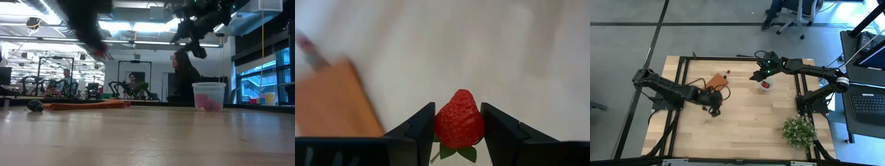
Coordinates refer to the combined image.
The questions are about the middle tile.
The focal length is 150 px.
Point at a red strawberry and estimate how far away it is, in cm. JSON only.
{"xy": [459, 121], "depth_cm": 8.9}
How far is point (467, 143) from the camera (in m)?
0.090
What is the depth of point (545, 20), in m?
0.273
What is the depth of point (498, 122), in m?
0.075
